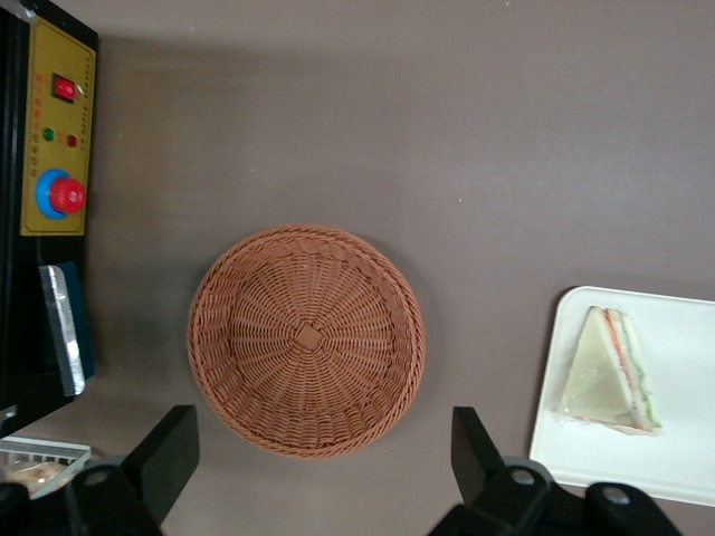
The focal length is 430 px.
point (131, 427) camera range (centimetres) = 61.9
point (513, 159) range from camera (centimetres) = 52.9
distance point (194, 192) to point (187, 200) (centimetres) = 1.5
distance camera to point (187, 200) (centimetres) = 56.8
